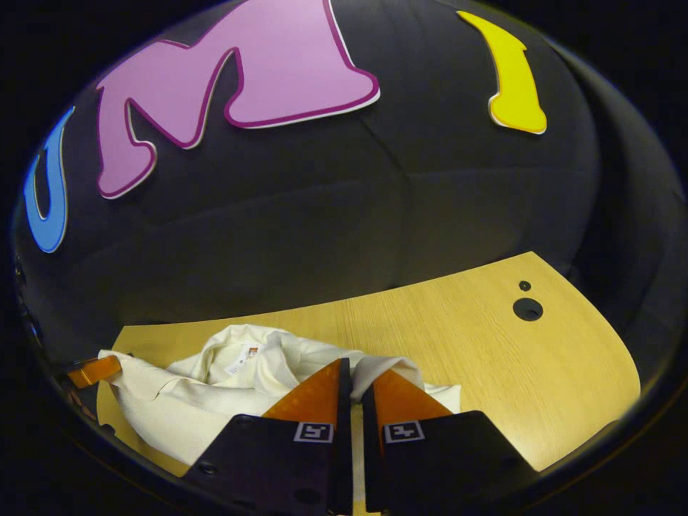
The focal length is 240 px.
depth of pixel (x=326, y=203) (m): 0.273
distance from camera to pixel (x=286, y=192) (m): 0.253
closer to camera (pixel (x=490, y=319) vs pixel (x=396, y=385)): pixel (x=396, y=385)
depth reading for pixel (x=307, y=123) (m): 0.199
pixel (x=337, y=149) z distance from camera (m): 0.228
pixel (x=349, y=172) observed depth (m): 0.249
